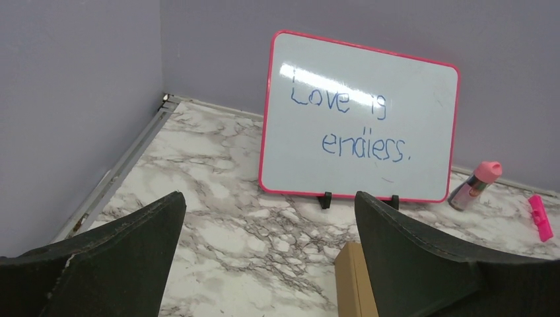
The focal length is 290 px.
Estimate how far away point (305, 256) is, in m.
0.471
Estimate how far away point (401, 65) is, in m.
0.579
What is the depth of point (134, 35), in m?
0.522
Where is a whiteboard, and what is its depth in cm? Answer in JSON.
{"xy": [360, 107], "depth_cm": 56.3}
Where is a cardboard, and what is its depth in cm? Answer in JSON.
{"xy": [354, 293], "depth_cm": 38.4}
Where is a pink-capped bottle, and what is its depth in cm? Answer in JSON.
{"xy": [465, 194], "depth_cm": 63.1}
